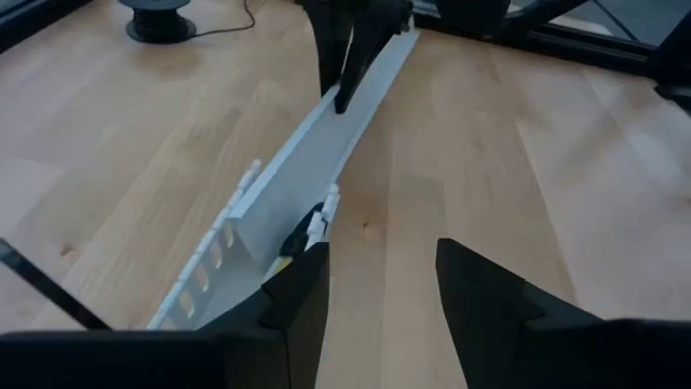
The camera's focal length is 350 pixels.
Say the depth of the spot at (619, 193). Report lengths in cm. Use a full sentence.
The range from the camera to the spot at (619, 193) is 30.8 centimeters.
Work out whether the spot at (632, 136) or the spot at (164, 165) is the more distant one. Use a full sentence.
Of the pair the spot at (632, 136) and the spot at (164, 165), the one farther out is the spot at (632, 136).
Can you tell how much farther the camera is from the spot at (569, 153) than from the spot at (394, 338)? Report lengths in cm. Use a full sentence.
Relative to the camera, the spot at (569, 153) is deeper than the spot at (394, 338) by 14.5 centimeters.
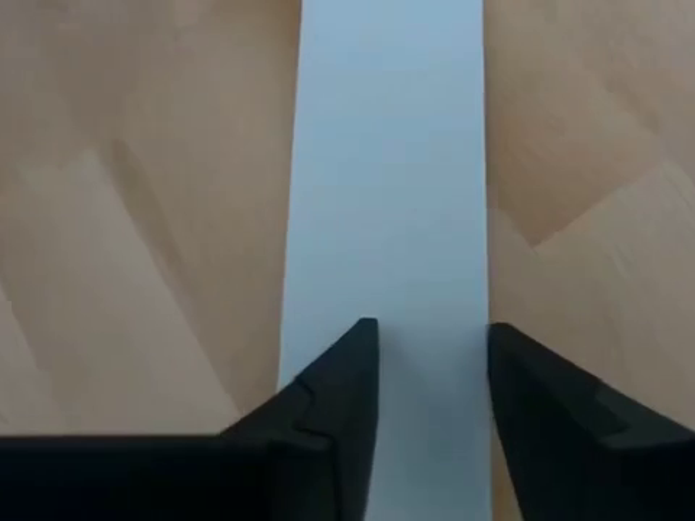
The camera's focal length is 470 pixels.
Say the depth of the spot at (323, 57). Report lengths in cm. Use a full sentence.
The range from the camera to the spot at (323, 57) is 13.1 centimeters.
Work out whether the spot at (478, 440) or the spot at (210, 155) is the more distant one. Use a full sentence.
Of the pair the spot at (478, 440) and the spot at (210, 155), the one farther out is the spot at (210, 155).
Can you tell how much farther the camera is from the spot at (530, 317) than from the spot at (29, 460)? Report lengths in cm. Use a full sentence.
Relative to the camera, the spot at (530, 317) is deeper than the spot at (29, 460) by 7.7 centimeters.
